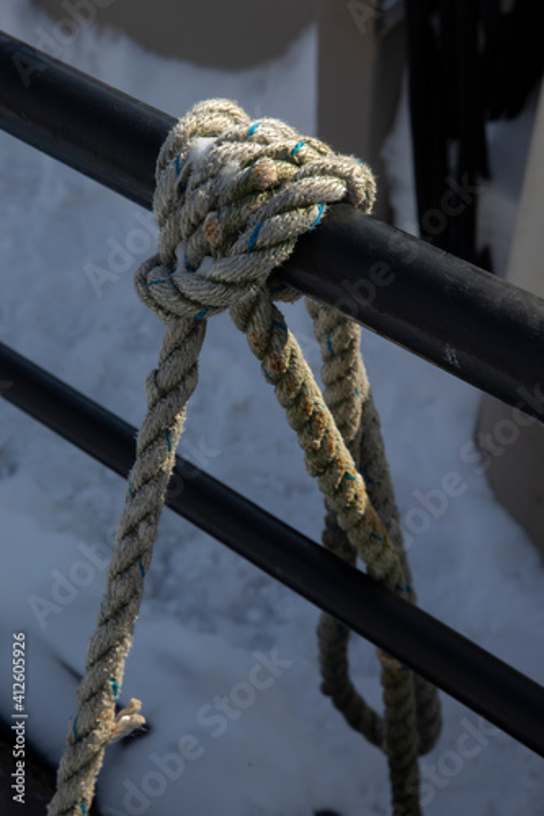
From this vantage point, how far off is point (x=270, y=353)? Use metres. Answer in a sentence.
The estimated depth of point (x=270, y=353) from the camera is 0.800 m.
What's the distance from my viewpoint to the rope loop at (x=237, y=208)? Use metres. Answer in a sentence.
The range from the camera to the rope loop at (x=237, y=208) is 0.750 m.
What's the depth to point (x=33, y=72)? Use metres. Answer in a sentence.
The depth of point (x=33, y=72) is 0.811 m.
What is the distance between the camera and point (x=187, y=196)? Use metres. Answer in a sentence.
The estimated depth of point (x=187, y=196) from the camera is 0.757 m.
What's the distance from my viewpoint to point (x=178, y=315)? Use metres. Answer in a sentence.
In this image, the depth of point (x=178, y=315) is roughly 0.779 m.
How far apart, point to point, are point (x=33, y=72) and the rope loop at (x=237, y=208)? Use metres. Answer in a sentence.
The distance from point (x=33, y=72) to the rope loop at (x=237, y=208) is 0.155 m.
